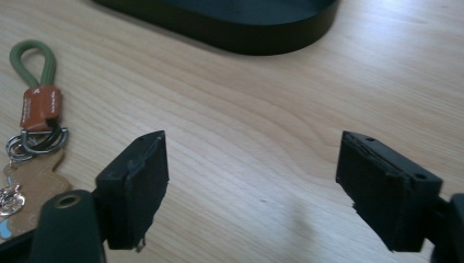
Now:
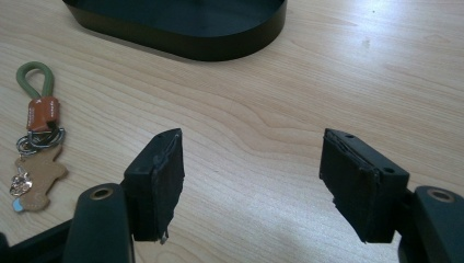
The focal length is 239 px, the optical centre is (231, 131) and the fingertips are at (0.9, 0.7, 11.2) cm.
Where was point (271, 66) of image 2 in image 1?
[324, 66]
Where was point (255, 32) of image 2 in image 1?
[306, 24]
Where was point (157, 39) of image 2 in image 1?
[184, 23]
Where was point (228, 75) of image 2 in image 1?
[271, 73]
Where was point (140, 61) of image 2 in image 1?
[162, 49]
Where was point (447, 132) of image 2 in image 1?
out of view
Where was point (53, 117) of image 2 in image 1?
[54, 113]
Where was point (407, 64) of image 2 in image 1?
out of view
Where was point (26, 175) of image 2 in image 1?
[18, 189]
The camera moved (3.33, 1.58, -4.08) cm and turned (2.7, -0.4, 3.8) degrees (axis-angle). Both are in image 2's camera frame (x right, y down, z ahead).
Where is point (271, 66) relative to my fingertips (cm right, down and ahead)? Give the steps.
Same point in image 1: (324, 66)
Lens distortion: small
Corrected for the turn = (324, 66) rotated by (-2.7, 0.4, -3.8) degrees = (321, 72)
Disparity in x = 321 − 271 = 50 px
Pixels from centre = 321 − 231 = 90 px
Depth = (focal length × move right − pixels from centre × move ahead) ÷ disparity = (239 × 3.33 − 90 × (-4.08)) ÷ 50 = (795.87 − (-367.2)) ÷ 50 = 1163.07 ÷ 50 = 23.3 cm
Right of the camera = (x − centre x) × depth ÷ focal length = (271 − 231) × 23.3 ÷ 239 = 3.9 cm
Down from the camera = (y − centre y) × depth ÷ focal length = (66 − 131) × 23.3 ÷ 239 = -6.3 cm
Offset = (right, down, depth) − fingertips = (3.9, -6.3, 23.3) − (0.9, 0.7, 11.2) = (3.0, -7.0, 12.1) cm
Would the fingertips close on that exact spot? no
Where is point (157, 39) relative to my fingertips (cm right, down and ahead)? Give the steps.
Same point in image 1: (184, 23)
Lens distortion: small
Corrected for the turn = (184, 23) rotated by (-2.7, 0.4, -3.8) degrees = (180, 40)
Disparity in x = 180 − 157 = 23 px
Pixels from centre = 180 − 231 = -51 px
Depth = (focal length × move right − pixels from centre × move ahead) ÷ disparity = (239 × 3.33 − (-51) × (-4.08)) ÷ 23 = (795.87 − 208.08) ÷ 23 = 587.79 ÷ 23 = 25.6 cm
Right of the camera = (x − centre x) × depth ÷ focal length = (157 − 231) × 25.6 ÷ 239 = -7.9 cm
Down from the camera = (y − centre y) × depth ÷ focal length = (39 − 131) × 25.6 ÷ 239 = -9.9 cm
Offset = (right, down, depth) − fingertips = (-7.9, -9.9, 25.6) − (0.9, 0.7, 11.2) = (-8.8, -10.6, 14.4) cm
Would the fingertips close on that exact spot? no
